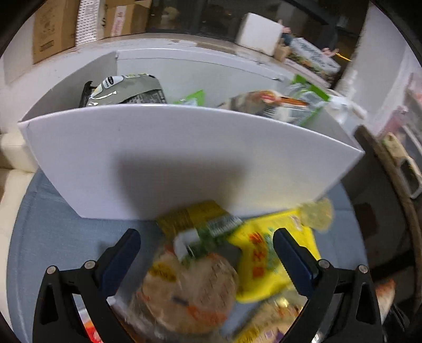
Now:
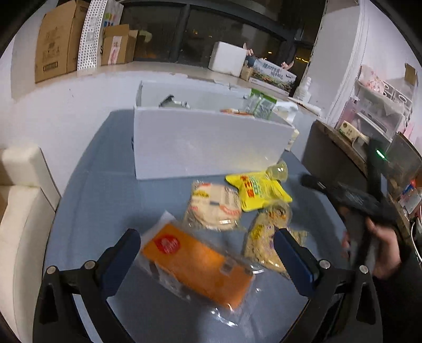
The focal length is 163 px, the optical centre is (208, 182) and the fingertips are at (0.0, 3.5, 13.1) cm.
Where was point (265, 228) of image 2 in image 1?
[262, 336]
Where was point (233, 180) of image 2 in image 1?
[235, 239]
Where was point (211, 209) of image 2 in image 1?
[173, 309]
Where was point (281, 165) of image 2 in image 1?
[323, 204]
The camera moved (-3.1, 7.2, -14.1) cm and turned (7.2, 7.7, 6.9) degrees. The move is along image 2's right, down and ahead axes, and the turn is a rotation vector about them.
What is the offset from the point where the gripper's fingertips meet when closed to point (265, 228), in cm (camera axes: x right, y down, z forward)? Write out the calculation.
Match in image 1: (262, 336)
Lens distortion: too large to triangulate
Depth by eye ≈ 21.8 cm
Right of the camera ≈ 8.4 cm
Down from the camera ≈ 6.5 cm
Offset = (right, down, depth) - fingertips = (8.4, 6.5, 21.8) - (0.0, 3.5, 13.1) = (8.4, 3.0, 8.7) cm
Between the fingers? no
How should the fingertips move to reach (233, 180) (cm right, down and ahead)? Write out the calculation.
Match in image 1: (235, 239)
Lens distortion: small
Without the rotation = (235, 239) rotated by (-7.2, -7.7, -6.9) degrees = (222, 259)
Disparity in y = 259 - 180 = 79 px
Pixels from centre = 259 - 182 = 77 px
Depth = (focal length * move down - pixels from centre * move ahead) / disparity = (163 * 7.2 - 77 * (-14.1)) / 79 = (1173.6 - (-1085.7)) / 79 = 2259.3 / 79 = 28.6 cm
Right of the camera ≈ 4.5 cm
Down from the camera ≈ -0.5 cm
Offset = (right, down, depth) - fingertips = (4.5, -0.5, 28.6) - (0.0, 3.5, 13.1) = (4.5, -4.0, 15.5) cm
Between the fingers? no
